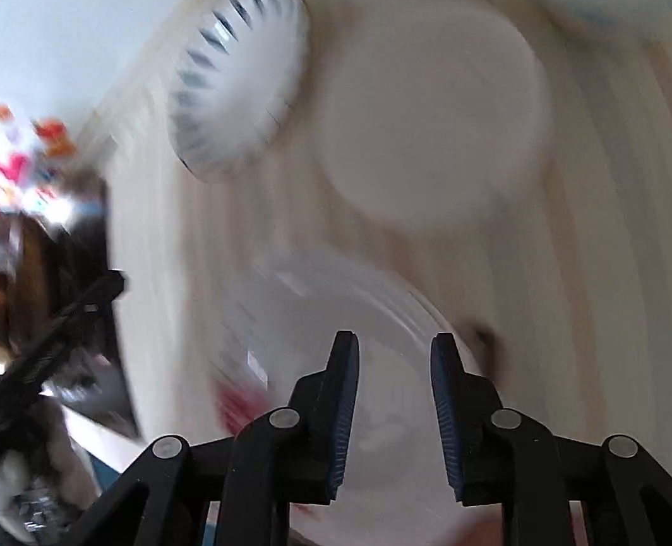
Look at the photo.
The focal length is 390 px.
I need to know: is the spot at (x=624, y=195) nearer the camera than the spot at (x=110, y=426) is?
Yes

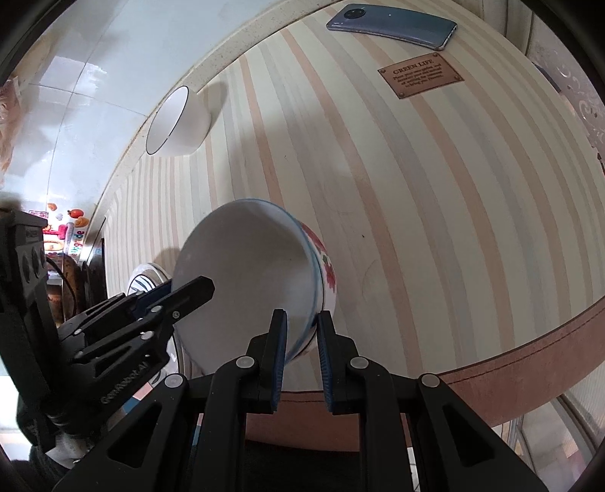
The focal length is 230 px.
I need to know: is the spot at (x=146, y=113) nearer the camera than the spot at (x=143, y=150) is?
Yes

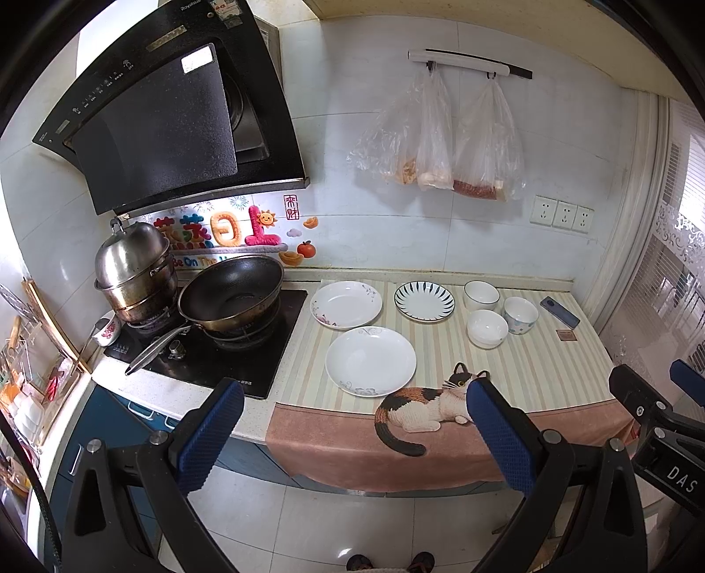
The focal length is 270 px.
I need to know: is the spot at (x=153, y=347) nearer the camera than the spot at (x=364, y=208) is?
Yes

